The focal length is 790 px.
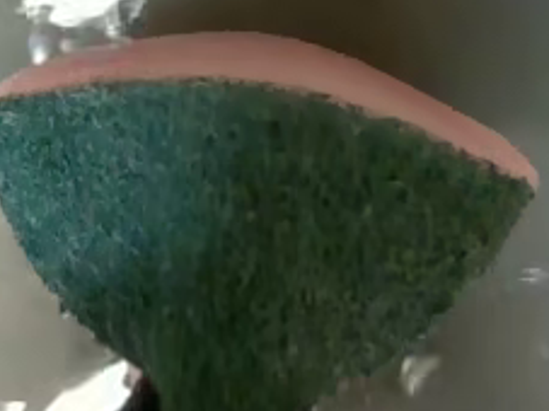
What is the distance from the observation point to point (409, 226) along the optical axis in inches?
2.99

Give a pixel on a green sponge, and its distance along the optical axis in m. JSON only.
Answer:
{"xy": [257, 250], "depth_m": 0.074}

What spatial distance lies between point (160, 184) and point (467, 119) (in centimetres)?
5.9

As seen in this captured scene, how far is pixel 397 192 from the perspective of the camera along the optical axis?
7.5cm

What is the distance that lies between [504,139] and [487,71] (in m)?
0.011

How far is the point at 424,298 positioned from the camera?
0.258 feet

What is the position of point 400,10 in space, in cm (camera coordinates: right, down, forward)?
(1.8, -2.8, 11.3)

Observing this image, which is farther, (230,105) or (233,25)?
(233,25)

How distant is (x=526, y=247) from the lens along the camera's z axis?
0.126 meters

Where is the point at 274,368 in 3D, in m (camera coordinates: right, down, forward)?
(0.000, 0.015, 0.077)

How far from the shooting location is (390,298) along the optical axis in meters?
0.078

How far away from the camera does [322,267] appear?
0.247 ft

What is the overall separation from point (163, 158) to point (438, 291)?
0.097 ft

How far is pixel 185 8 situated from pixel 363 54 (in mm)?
27

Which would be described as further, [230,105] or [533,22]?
[533,22]

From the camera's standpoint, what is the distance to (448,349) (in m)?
0.134

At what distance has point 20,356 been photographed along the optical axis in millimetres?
135

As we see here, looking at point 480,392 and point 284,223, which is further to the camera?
point 480,392
